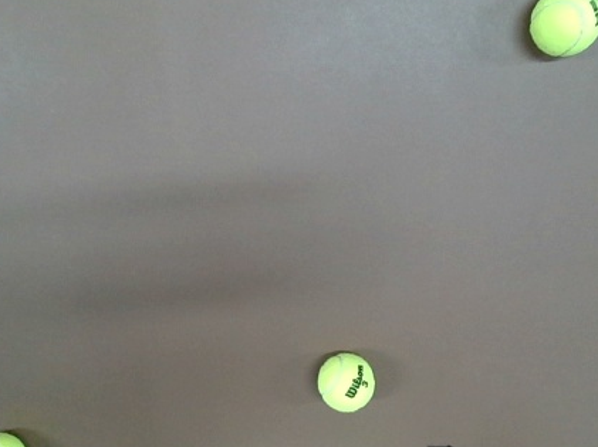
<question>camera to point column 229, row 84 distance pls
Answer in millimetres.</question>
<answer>The range from the camera to point column 229, row 84 is 609 millimetres.</answer>
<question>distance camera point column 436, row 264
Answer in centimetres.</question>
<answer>From the viewpoint of this photo, point column 436, row 264 is 65.1 centimetres away.</answer>
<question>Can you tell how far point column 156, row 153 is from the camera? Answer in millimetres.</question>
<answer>The camera is separated from point column 156, row 153 by 628 millimetres.</answer>
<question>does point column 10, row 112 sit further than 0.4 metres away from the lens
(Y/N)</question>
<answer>Y</answer>
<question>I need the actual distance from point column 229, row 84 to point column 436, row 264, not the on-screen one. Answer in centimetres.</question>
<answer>Point column 229, row 84 and point column 436, row 264 sit about 31.5 centimetres from each other.</answer>
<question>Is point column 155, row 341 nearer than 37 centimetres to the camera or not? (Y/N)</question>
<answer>N</answer>
